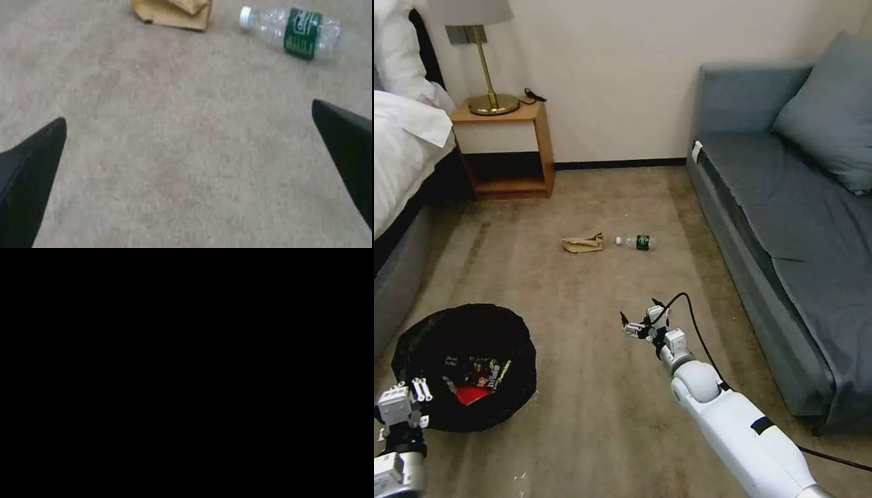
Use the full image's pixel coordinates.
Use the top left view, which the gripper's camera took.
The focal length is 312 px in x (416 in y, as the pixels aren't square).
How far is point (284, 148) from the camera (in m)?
0.412
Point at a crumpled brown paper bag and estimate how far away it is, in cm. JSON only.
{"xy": [172, 4], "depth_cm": 63.1}
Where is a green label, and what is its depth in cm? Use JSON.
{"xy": [294, 32], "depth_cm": 54.3}
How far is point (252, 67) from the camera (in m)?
0.544
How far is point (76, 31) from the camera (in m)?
0.625
